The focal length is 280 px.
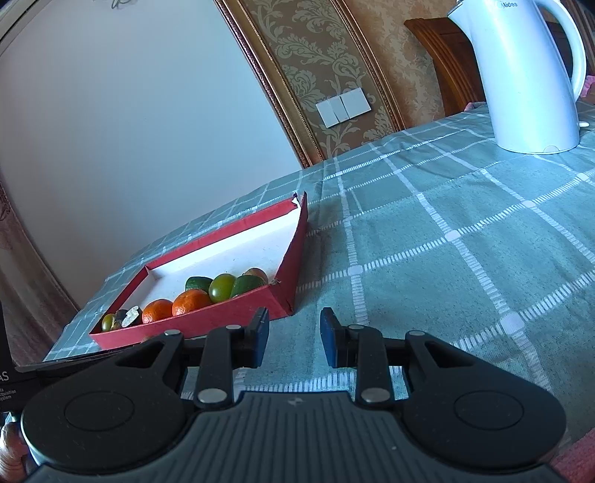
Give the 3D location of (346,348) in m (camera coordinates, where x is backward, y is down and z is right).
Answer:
(-0.092, 0.036, 0.018)

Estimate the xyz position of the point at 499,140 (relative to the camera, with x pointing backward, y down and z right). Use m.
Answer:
(-0.299, -0.155, 0.297)

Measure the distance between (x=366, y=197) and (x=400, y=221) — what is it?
0.100 metres

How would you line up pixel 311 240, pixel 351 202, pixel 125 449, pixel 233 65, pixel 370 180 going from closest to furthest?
pixel 125 449 → pixel 311 240 → pixel 351 202 → pixel 370 180 → pixel 233 65

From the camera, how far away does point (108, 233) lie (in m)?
0.959

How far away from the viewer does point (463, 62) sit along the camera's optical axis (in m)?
0.740

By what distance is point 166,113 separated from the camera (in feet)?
2.695

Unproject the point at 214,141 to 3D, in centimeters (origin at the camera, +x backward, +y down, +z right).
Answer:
(-88.0, -36.4, -27.7)

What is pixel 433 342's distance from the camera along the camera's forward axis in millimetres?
78

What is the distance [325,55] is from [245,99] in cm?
30.8

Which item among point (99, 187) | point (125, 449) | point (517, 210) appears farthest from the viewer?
point (99, 187)

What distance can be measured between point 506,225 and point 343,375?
0.585ft

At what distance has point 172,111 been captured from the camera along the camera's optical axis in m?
0.821

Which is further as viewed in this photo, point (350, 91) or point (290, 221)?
point (350, 91)

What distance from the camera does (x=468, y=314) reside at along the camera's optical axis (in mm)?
142

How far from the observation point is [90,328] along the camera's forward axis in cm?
43.0

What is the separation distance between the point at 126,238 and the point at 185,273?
76.2 centimetres

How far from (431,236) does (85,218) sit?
1216 mm

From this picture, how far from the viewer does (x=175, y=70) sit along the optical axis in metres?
0.759

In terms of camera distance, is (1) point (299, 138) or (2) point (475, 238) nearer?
(2) point (475, 238)

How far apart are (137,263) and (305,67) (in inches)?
31.11

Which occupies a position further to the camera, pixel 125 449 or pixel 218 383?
pixel 218 383

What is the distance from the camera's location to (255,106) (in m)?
0.843
